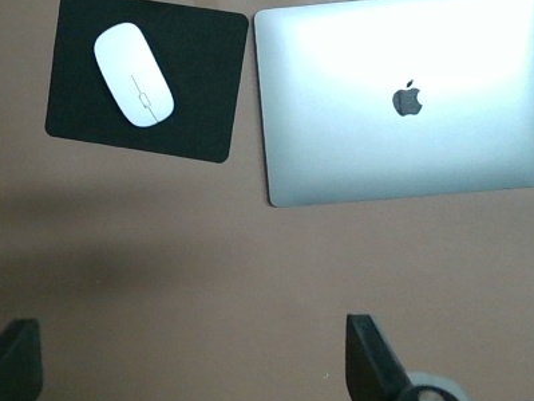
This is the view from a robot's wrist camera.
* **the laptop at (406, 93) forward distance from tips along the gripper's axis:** 0.39 m
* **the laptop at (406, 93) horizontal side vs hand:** Right
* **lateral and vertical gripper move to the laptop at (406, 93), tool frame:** Right 0.20 m, then up 0.07 m
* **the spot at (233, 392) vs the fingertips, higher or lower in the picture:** Lower
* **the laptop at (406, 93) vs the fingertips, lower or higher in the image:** Higher
